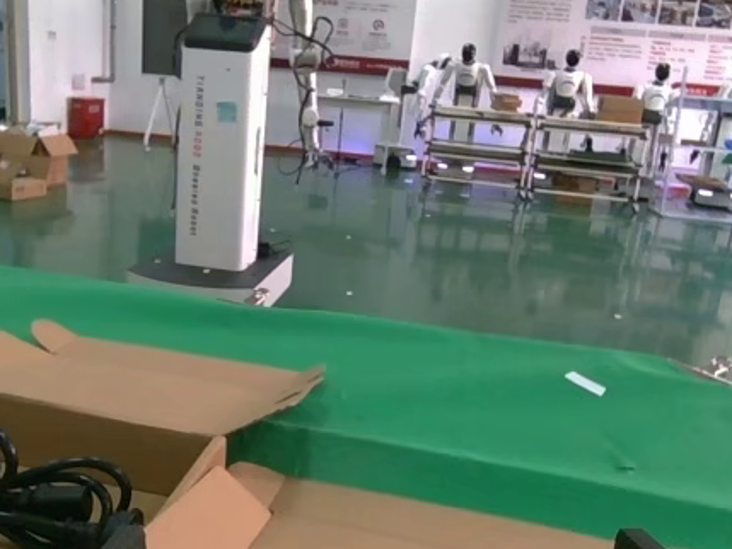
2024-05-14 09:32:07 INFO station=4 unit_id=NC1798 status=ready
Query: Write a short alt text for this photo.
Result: Open cardboard boxes on a green-covered table in a robotics workspace.
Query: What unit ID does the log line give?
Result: NC1798
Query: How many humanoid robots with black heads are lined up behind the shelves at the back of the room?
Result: There are three humanoid robots with black heads.
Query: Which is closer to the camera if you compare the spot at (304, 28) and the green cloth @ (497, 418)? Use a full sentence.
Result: Weighing the spot at (304, 28) against the green cloth @ (497, 418) for camera distance, the nearer is the green cloth @ (497, 418).
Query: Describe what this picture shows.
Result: A table covered in green cloth holds open cardboard boxes, one with black cables inside, in front of a shiny green-floored room with a tall white machine, shelves, wall posters and several robots.
